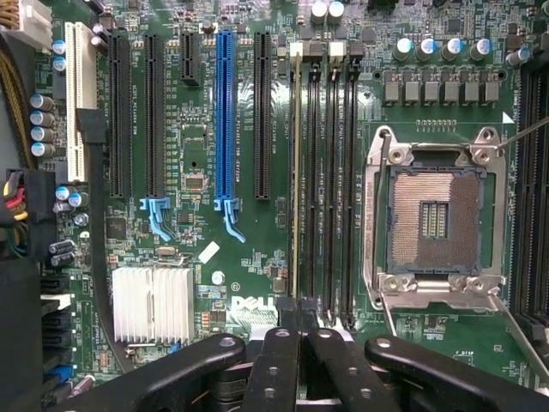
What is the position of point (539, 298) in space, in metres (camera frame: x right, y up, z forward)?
(0.147, -0.048, 0.184)

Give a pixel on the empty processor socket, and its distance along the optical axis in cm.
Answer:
[434, 220], 18.7 cm

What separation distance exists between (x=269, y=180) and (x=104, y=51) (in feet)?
0.39

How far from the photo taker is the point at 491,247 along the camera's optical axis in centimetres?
18.6

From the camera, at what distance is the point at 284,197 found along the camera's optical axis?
19.2cm

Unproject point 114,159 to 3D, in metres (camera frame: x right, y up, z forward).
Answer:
(-0.090, 0.029, 0.190)

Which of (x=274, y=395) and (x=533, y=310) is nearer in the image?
(x=274, y=395)

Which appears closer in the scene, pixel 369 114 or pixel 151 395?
pixel 151 395

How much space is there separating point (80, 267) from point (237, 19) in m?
0.17

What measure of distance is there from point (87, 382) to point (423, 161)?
23.6 centimetres

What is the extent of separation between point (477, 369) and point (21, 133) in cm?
23.9

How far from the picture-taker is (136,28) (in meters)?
0.19

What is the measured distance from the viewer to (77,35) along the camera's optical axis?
0.18 m

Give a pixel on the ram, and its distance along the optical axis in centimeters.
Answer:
[296, 172], 18.7 centimeters

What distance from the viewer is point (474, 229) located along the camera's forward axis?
0.605 ft

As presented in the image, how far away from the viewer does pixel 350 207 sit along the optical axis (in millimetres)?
188

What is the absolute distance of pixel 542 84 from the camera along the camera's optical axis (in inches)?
6.99

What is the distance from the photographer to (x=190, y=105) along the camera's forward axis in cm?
19.3
